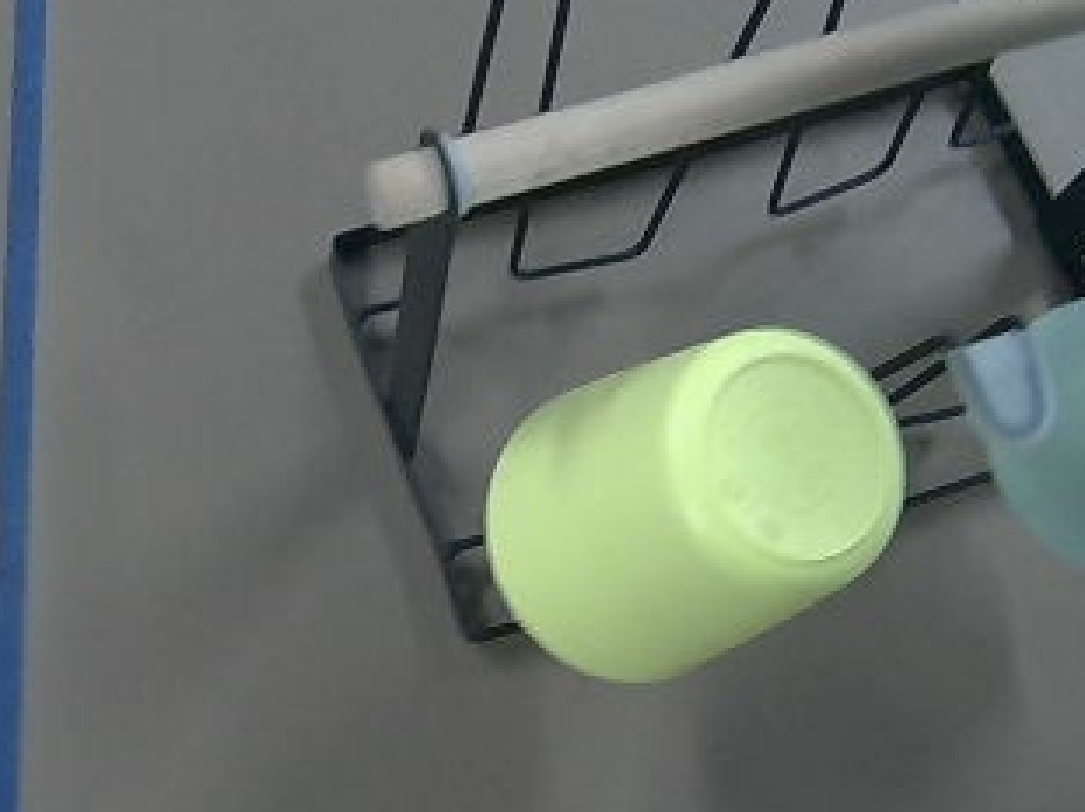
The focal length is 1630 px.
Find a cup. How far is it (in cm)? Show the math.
Pixel: (694, 495)
Endpoints: (630, 372), (760, 632)
Apparent span = sqrt((760 - 630)^2 + (632 - 372)^2) = 291 px
Actual span: about 6.2 cm
Distance = focal length * actual span / apparent span = 1630 * 6.2 / 291 = 34.7 cm
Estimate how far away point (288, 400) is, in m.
0.497
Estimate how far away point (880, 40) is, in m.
0.346
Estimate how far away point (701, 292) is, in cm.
51.7
